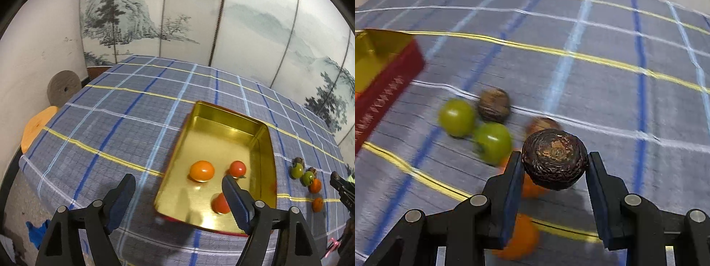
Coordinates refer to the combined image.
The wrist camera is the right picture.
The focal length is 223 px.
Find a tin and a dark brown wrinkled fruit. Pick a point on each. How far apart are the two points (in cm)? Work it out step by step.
Tin: pixel (371, 104), depth ≈ 19.6 cm
Dark brown wrinkled fruit: pixel (555, 157), depth ≈ 10.6 cm
Gap in the image plane ≈ 21.6 cm
Depth gap = 19.6 - 10.6 = 9.0 cm
Distance = √(gap in the image plane² + depth gap²) = √(21.6² + 9.0²) = 23.4 cm
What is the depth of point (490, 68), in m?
0.279
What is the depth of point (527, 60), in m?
0.294
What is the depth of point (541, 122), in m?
0.199
